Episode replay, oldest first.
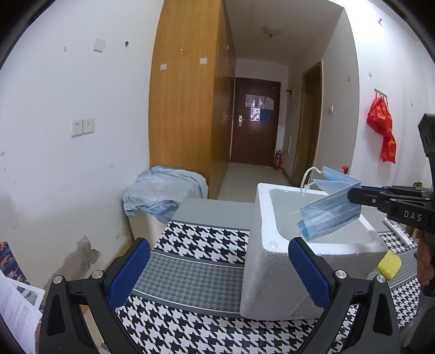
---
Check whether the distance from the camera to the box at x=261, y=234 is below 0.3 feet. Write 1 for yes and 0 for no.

0

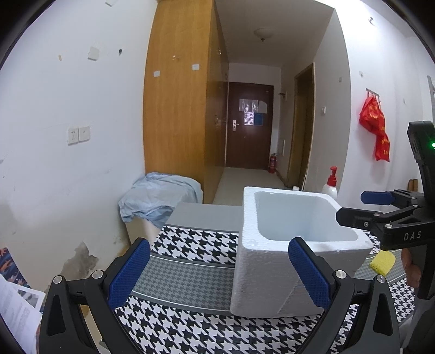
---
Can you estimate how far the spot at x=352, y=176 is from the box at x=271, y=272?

5.2 feet

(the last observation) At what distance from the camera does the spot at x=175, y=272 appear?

1.0 feet

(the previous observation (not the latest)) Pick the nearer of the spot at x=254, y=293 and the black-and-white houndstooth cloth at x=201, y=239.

the spot at x=254, y=293

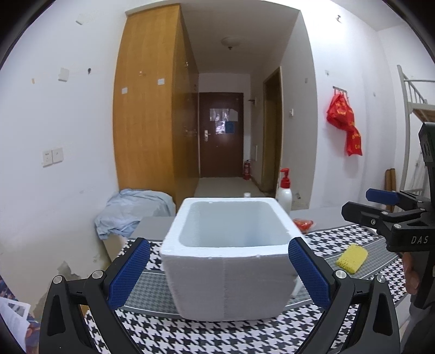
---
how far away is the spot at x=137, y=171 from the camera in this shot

4.6 feet

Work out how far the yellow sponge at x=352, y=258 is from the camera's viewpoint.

1.0 feet

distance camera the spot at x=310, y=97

4.1 feet

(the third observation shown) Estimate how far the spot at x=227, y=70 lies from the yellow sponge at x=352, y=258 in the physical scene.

13.2 feet

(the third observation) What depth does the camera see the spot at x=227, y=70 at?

10.2 feet

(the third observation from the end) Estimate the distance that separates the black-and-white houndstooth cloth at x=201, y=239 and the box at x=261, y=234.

0.8 feet

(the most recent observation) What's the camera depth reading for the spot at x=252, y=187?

11.0 feet

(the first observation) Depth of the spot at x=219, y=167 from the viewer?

6.8 feet

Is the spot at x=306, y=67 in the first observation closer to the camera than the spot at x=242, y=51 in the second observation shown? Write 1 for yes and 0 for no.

1

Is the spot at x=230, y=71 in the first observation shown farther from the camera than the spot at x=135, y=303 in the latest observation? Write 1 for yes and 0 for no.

1

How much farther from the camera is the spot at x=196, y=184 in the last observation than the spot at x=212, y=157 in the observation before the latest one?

5.1 feet

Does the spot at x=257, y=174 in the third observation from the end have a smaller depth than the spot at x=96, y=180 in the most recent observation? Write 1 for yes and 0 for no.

0

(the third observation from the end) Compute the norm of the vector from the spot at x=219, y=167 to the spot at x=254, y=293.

6.4 feet

